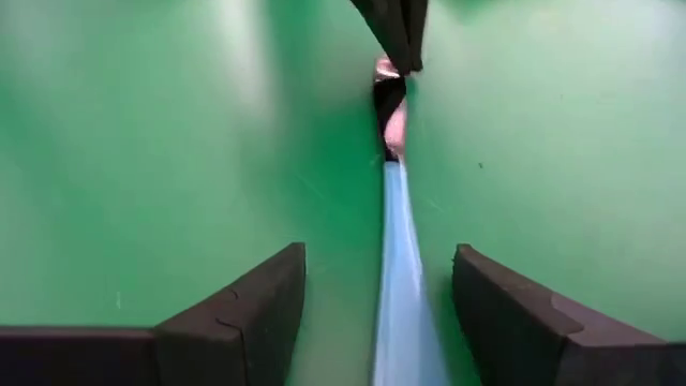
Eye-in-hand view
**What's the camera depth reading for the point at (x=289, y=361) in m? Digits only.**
0.09

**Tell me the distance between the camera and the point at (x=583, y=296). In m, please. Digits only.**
0.10

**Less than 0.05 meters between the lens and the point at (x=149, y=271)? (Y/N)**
N

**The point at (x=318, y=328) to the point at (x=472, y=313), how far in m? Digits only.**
0.04

